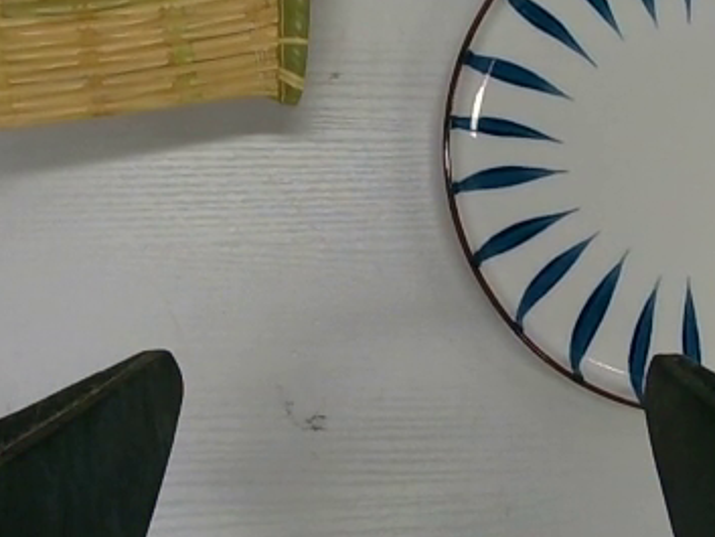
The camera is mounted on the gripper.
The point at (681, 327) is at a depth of 30.4cm.
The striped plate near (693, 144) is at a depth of 30.4cm.
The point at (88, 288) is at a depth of 29.3cm.
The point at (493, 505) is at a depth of 30.1cm.
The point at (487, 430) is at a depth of 30.1cm.
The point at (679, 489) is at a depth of 12.5cm.
